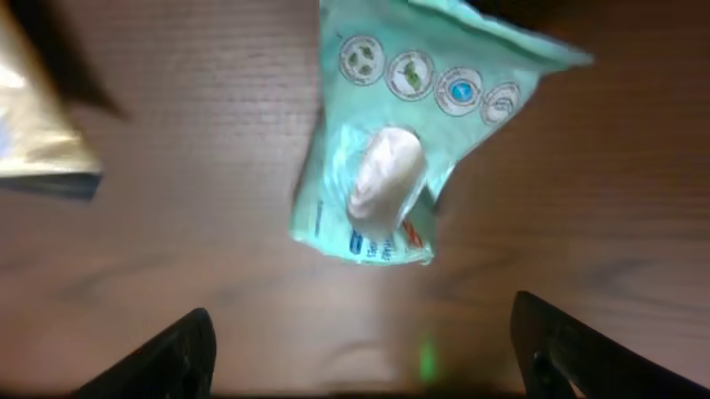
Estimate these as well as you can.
<question>Tell me whether the packet located at <48, 161> is left or right of the end effector.</question>
<answer>left</answer>
<question>From the fingertips, how far forward (along the gripper axis) is the packet located at <48, 161>?</question>
<answer>about 5.4 cm</answer>
<question>Robot, how far up or down in your own frame do you need to shift to line up with the packet located at <48, 161>?</question>
<answer>2.8 cm up</answer>
